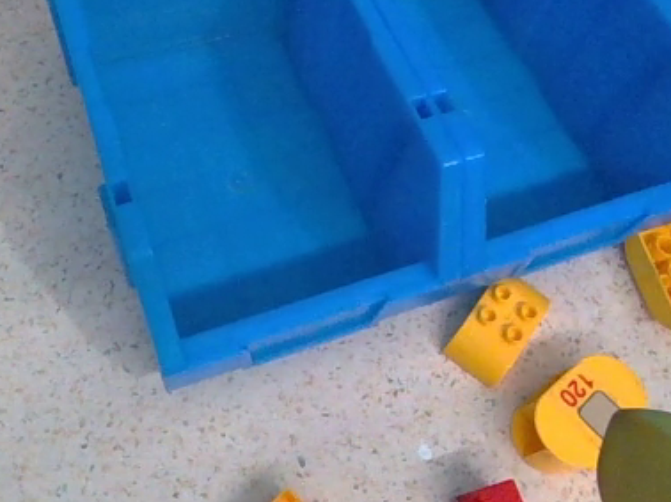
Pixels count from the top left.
Does the yellow block near [505, 318] appear somewhere other than right of the photo's centre?
no
If the yellow block near [505, 318] were dragged vertically to the bottom of the photo, would the bottom-left quarter contain it?
no
